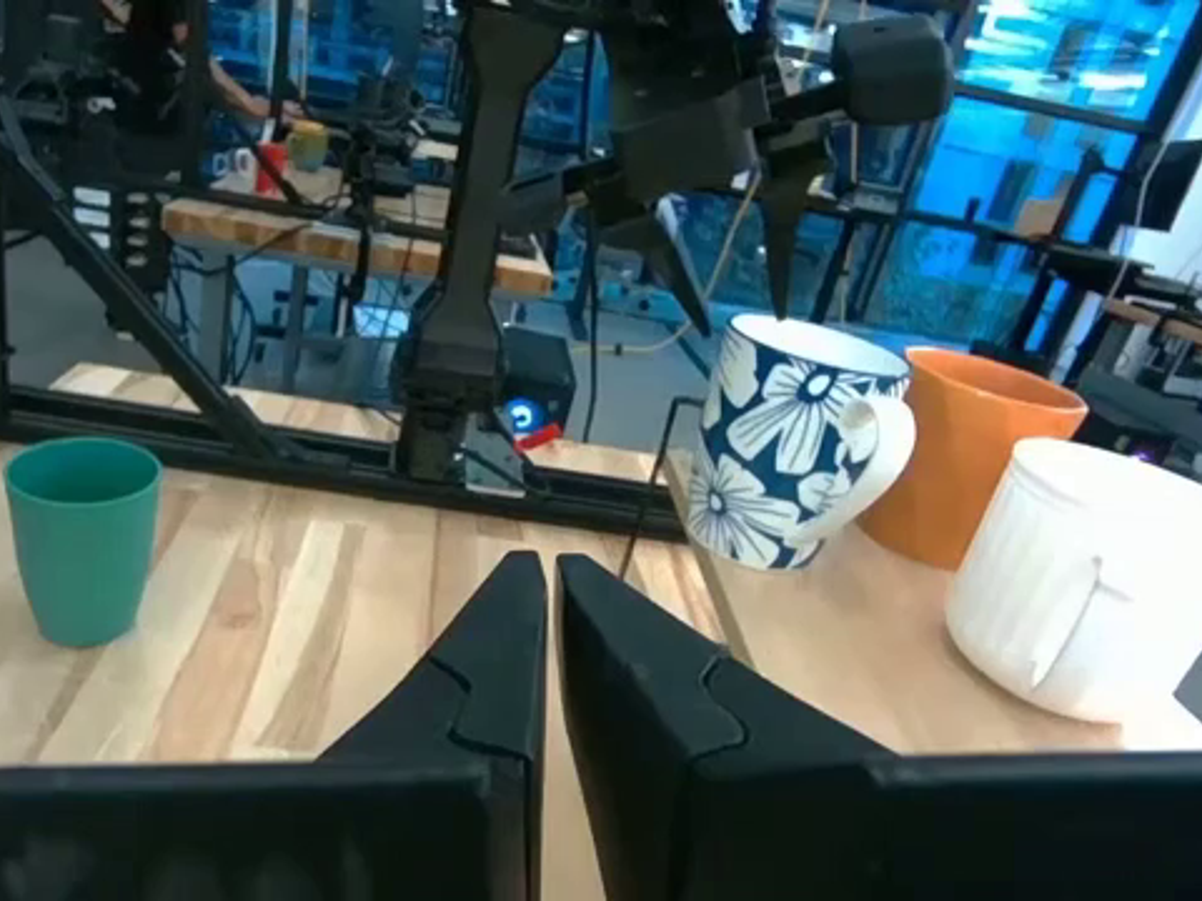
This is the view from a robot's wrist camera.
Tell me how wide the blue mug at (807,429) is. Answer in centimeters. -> Approximately 8.8 centimetres.
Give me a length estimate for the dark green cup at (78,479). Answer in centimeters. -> Approximately 11.7 centimetres.
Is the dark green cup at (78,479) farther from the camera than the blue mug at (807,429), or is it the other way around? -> The dark green cup.
